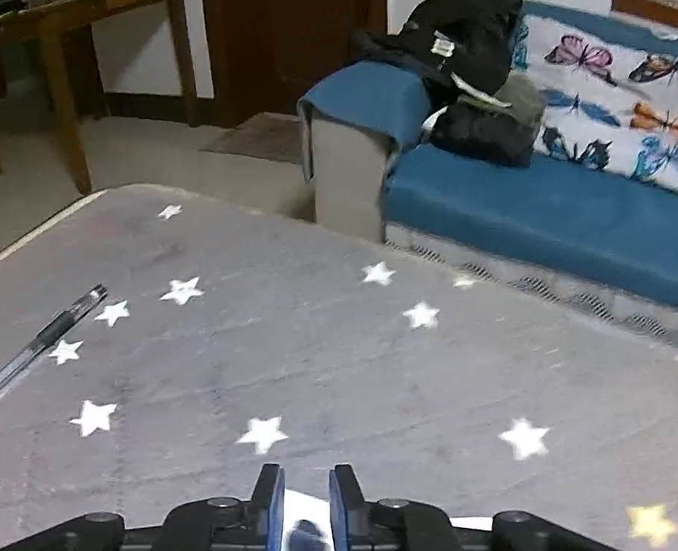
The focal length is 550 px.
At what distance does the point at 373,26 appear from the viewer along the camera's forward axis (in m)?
1.915

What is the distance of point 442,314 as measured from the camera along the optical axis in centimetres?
35.2

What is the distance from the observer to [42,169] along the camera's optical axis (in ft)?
7.508

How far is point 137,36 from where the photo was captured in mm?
2452

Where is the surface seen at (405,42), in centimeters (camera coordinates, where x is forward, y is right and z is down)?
(135.1, 17.9, -61.0)

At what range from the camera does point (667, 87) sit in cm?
131.2

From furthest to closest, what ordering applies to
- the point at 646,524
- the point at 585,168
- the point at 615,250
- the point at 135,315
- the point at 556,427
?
the point at 585,168 → the point at 615,250 → the point at 135,315 → the point at 556,427 → the point at 646,524

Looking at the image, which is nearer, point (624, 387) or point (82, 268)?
point (624, 387)

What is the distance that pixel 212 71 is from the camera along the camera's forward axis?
94.51 inches

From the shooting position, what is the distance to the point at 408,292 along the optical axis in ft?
1.219

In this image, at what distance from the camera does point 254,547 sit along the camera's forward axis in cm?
8.3

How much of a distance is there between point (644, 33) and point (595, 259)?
887mm

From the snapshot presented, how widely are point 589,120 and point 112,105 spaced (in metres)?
2.430

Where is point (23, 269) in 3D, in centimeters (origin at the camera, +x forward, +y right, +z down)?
(40.6, -26.0, -1.1)

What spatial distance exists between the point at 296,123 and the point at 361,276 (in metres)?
2.207

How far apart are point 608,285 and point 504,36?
873 millimetres

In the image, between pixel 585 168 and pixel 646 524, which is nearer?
pixel 646 524

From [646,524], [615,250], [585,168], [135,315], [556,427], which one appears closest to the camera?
[646,524]

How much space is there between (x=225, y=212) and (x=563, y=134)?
1.195 meters

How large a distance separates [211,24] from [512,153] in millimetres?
1625

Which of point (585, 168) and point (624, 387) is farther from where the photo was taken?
point (585, 168)

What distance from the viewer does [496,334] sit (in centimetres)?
33.7

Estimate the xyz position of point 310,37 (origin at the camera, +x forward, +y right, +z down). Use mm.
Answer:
(2241, -108, -1034)
